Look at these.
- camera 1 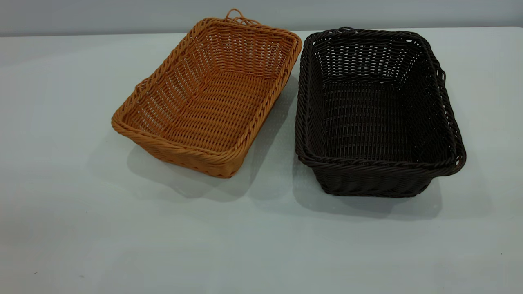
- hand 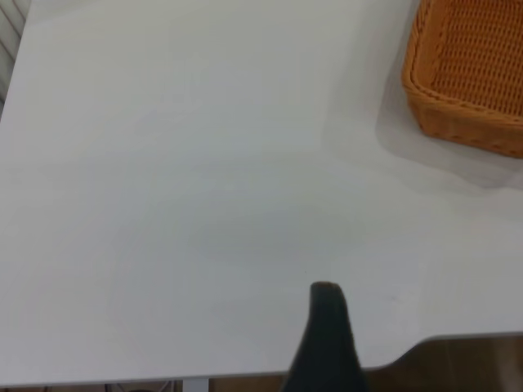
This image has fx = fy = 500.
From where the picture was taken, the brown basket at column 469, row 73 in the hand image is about 55.6 centimetres away.
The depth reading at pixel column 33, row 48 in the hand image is 62.8 centimetres.
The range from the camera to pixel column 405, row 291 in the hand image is 47.7 centimetres.
